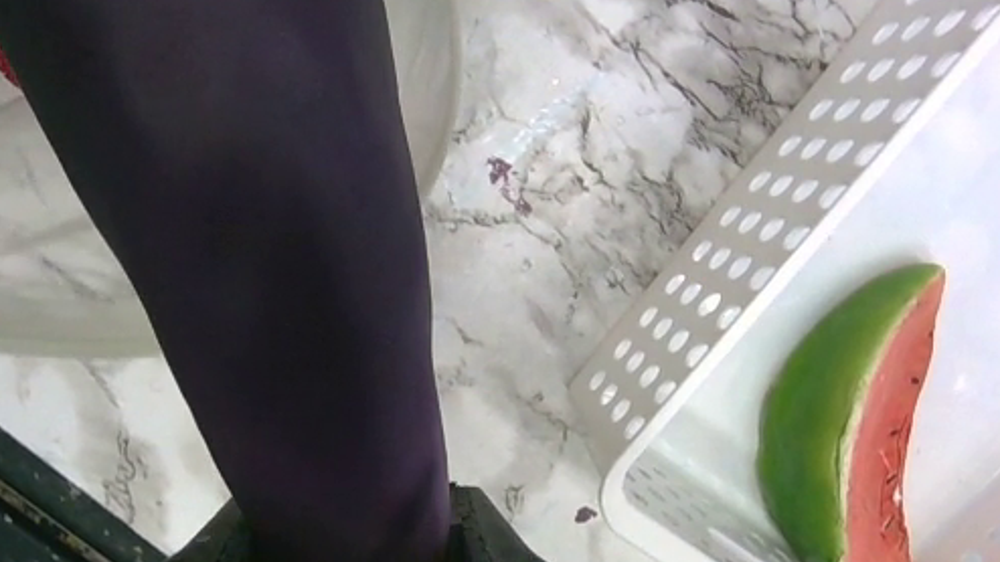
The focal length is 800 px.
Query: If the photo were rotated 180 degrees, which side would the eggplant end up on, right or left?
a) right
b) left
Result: a
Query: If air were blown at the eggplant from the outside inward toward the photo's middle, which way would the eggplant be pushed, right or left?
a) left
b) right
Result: b
